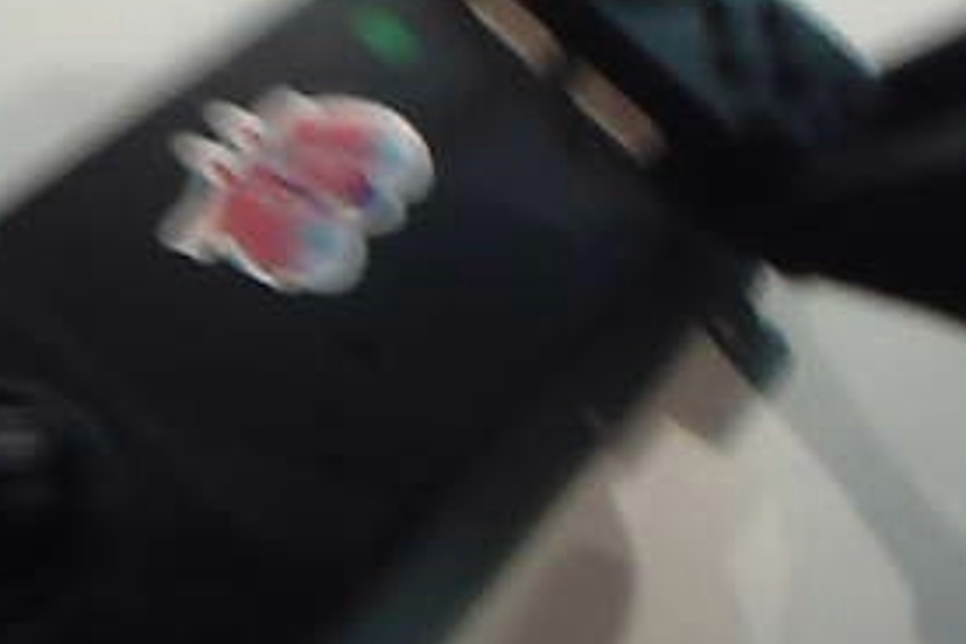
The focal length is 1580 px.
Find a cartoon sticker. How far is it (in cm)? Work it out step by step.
Position in the image: (299, 176)
Opposite edges: (189, 173), (407, 207)
Span in the image = sqrt((407 - 189)**2 + (207 - 173)**2) = 221 px
Real span ~ 3.8 cm
Depth = focal length * real span / span in the image = 1580 * 3.8 / 221 = 27.2 cm
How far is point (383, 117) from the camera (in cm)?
27.9
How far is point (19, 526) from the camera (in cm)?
20.7
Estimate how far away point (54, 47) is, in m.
0.290
